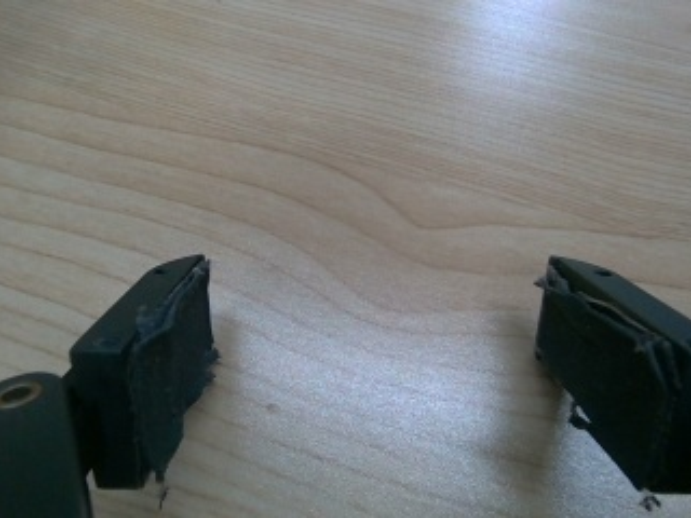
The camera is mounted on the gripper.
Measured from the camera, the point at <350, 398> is 10.9 centimeters away.
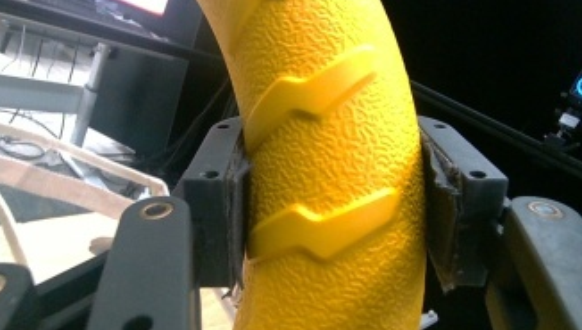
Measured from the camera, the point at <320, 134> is 8.1 centimeters away.
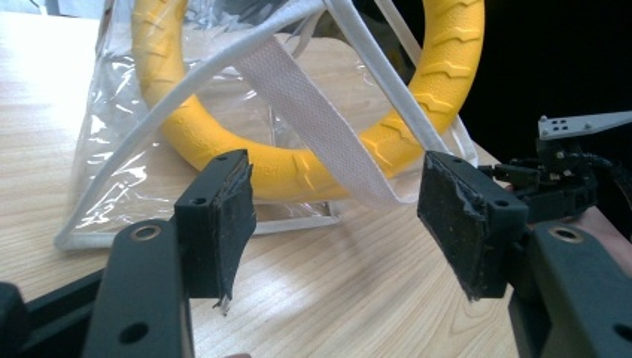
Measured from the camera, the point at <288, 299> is 22.9 centimeters away.
